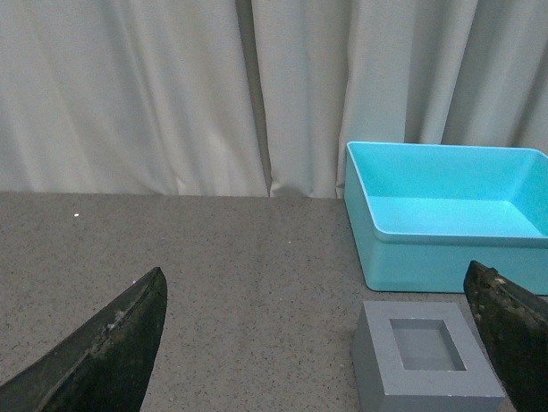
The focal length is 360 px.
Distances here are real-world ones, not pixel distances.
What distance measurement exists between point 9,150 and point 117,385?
66.8 cm

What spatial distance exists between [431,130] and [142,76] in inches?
17.92

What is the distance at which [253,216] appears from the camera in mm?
583

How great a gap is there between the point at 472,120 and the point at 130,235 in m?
0.573

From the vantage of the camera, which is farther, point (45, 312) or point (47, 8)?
point (47, 8)

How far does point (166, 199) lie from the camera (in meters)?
0.621

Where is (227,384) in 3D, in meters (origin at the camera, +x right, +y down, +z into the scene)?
(-0.045, 0.174, 0.344)

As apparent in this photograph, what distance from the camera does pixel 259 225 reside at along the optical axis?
1.844 ft

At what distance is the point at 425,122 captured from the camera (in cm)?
57.4

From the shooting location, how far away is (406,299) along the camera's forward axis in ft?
1.441

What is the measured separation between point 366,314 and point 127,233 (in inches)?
15.01

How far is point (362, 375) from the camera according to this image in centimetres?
32.6

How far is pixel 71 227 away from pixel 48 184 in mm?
133

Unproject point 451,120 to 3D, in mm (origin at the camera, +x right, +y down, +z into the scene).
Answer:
(293, -141, 587)

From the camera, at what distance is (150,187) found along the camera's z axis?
0.622 meters

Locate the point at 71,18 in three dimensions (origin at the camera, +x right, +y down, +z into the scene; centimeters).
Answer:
(-27.1, -25.1, 48.1)

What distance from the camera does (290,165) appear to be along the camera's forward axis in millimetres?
581

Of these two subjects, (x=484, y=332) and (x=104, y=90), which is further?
(x=104, y=90)

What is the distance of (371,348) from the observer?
298 millimetres

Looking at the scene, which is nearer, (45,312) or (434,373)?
(434,373)

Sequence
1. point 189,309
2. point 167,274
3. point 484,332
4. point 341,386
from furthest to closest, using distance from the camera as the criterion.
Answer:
point 167,274 > point 189,309 > point 341,386 > point 484,332

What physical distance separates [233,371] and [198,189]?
1.139ft

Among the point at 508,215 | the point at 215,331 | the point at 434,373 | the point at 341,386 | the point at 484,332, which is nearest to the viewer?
the point at 484,332
